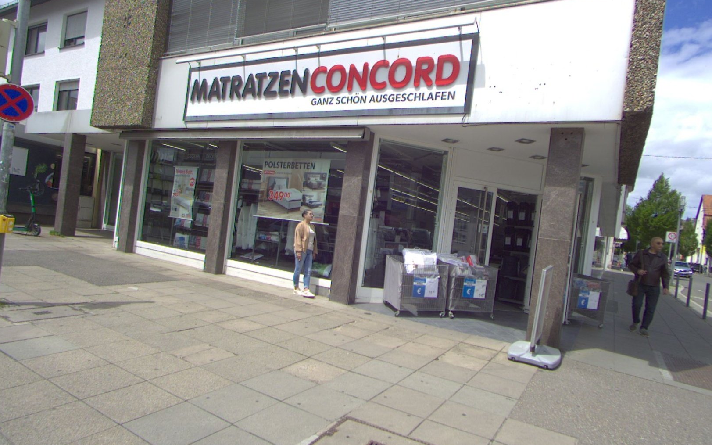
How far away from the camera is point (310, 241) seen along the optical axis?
7756 mm

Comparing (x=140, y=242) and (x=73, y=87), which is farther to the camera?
(x=73, y=87)

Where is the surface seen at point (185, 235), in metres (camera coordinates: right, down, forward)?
(-4.38, 0.32, 11.13)

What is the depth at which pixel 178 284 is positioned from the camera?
7548mm

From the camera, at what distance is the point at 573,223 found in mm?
5645

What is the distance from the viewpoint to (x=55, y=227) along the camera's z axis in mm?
14643

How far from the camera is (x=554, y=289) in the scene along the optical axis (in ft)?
18.7

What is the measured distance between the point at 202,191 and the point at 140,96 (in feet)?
8.08

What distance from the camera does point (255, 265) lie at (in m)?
9.67

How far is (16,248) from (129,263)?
9.04ft

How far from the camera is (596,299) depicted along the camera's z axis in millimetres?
7677

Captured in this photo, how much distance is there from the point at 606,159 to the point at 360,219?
13.8 ft

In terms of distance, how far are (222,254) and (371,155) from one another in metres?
3.85

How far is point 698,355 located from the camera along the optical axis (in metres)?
6.74

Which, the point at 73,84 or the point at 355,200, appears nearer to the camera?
the point at 355,200

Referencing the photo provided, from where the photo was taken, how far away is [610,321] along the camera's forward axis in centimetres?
867

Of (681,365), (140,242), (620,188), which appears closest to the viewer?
(681,365)

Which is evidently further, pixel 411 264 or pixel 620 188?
pixel 620 188

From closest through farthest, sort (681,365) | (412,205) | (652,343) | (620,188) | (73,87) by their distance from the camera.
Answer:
(681,365), (652,343), (620,188), (73,87), (412,205)

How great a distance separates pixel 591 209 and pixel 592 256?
0.90 meters

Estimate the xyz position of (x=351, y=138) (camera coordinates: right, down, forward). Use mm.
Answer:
(-72, -1334, 7191)

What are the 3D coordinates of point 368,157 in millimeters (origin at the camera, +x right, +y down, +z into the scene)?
(212, -1059, 7425)

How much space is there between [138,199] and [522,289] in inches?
366
